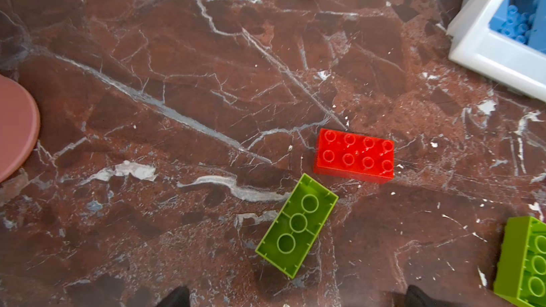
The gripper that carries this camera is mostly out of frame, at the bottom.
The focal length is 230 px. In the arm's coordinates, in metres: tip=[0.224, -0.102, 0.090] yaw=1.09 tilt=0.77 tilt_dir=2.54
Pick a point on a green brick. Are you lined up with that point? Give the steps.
Green brick: at (287, 242)
Where the gripper would land if lowered vertically: (281, 277)
Offset right in the image ≈ 0.003 m
Offset up in the image ≈ 0.024 m
Image right, in the arm's axes = (cos(yaw), sin(yaw)) = (cos(1.09), sin(1.09)) = (0.462, 0.887)
Image up, in the arm's axes = (-sin(yaw), cos(yaw)) = (-0.887, 0.462)
Move = offset right × image right + offset up × image up = 0.003 × (0.462, 0.887) + 0.024 × (-0.887, 0.462) = (-0.020, 0.014) m
New position = tip + move = (0.224, -0.102) + (-0.020, 0.014) = (0.204, -0.088) m
Distance to move = √((-0.020)² + 0.014²) = 0.024 m
Lined up (within 0.02 m)? 0.024 ≥ 0.02, so no
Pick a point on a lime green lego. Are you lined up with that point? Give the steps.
Lime green lego: at (528, 283)
Where the gripper would land if lowered vertically: (281, 277)
Offset right in the image ≈ 0.186 m
Offset up in the image ≈ -0.004 m
Image right, in the arm's axes = (cos(yaw), sin(yaw)) = (cos(1.09), sin(1.09)) = (0.462, 0.887)
Image up, in the arm's axes = (-sin(yaw), cos(yaw)) = (-0.887, 0.462)
Move = offset right × image right + offset up × image up = 0.186 × (0.462, 0.887) + (-0.004) × (-0.887, 0.462) = (0.089, 0.163) m
New position = tip + move = (0.224, -0.102) + (0.089, 0.163) = (0.313, 0.061) m
Distance to move = √(0.089² + 0.163²) = 0.186 m
Lined up (within 0.02 m)? 0.186 ≥ 0.02, so no
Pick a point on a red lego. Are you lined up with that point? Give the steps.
Red lego: at (351, 156)
Where the gripper would land if lowered vertically: (281, 277)
Offset right in the image ≈ 0.053 m
Offset up in the image ≈ 0.085 m
Image right, in the arm's axes = (cos(yaw), sin(yaw)) = (cos(1.09), sin(1.09)) = (0.462, 0.887)
Image up, in the arm's axes = (-sin(yaw), cos(yaw)) = (-0.887, 0.462)
Move = offset right × image right + offset up × image up = 0.053 × (0.462, 0.887) + 0.085 × (-0.887, 0.462) = (-0.051, 0.086) m
New position = tip + move = (0.224, -0.102) + (-0.051, 0.086) = (0.173, -0.016) m
Distance to move = √((-0.051)² + 0.086²) = 0.100 m
Lined up (within 0.02 m)? 0.100 ≥ 0.02, so no
